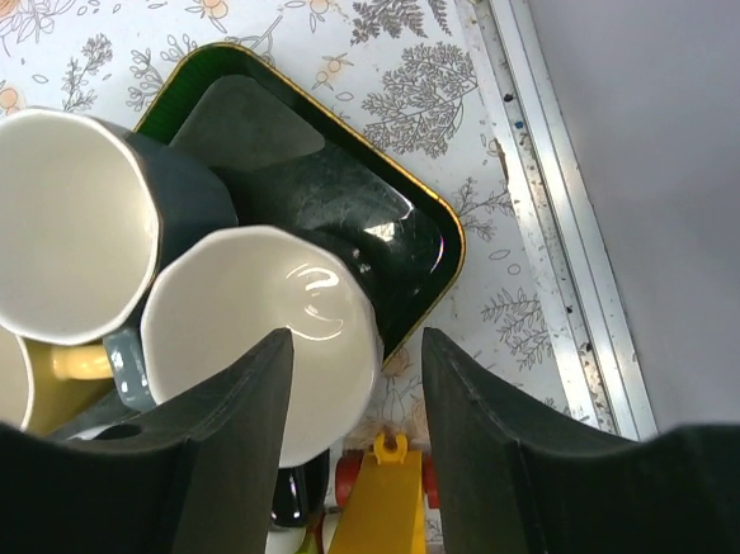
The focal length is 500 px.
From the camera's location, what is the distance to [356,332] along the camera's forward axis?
0.17m

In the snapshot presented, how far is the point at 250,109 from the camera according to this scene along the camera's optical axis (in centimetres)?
27.4

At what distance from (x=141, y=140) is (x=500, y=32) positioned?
0.20m

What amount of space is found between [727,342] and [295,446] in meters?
0.17

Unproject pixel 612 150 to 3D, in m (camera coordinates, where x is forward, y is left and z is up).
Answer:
(0.240, -0.116, 0.061)

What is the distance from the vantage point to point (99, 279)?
0.20 m

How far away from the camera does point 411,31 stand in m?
0.27

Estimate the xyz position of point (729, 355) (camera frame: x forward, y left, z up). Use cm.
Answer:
(19.9, -14.3, -3.1)

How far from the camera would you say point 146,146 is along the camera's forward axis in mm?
185

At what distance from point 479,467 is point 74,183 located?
0.620 feet

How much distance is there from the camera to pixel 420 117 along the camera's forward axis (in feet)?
0.88

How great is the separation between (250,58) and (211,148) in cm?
5.5

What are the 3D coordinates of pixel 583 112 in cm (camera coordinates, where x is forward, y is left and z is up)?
(25.8, -11.0, 8.5)

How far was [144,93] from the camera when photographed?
0.925 feet

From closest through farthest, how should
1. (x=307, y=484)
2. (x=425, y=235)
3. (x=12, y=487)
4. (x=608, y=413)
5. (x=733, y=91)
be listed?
(x=12, y=487)
(x=733, y=91)
(x=307, y=484)
(x=425, y=235)
(x=608, y=413)

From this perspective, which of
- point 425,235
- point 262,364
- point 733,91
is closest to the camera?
point 262,364

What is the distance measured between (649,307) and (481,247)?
0.294ft

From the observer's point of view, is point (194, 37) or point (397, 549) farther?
point (194, 37)

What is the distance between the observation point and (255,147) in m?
0.28

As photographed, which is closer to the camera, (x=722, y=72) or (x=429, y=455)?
(x=722, y=72)

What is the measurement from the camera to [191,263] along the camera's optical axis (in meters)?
0.17

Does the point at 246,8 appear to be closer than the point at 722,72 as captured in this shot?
No

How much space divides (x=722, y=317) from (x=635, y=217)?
2.52 inches
